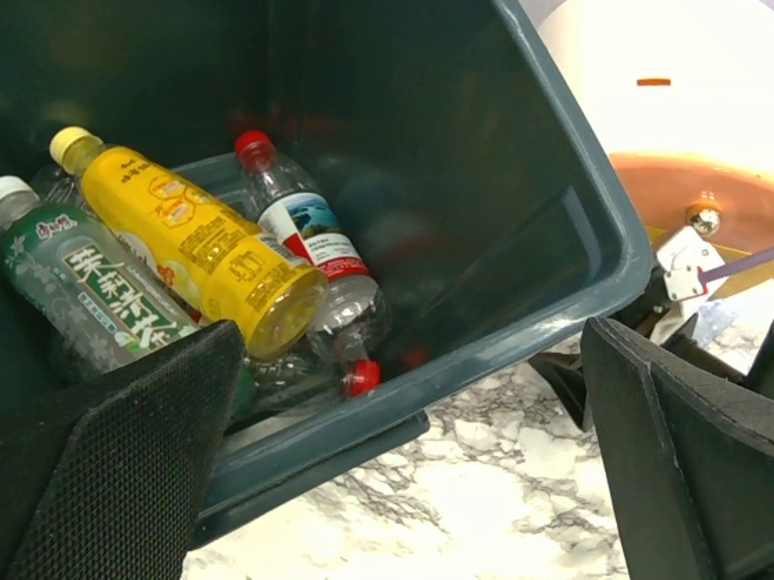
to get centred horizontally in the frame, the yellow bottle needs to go right.
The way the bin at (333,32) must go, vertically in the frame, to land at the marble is down.
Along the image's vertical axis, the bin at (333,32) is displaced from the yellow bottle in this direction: up.
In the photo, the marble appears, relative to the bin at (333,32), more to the right.
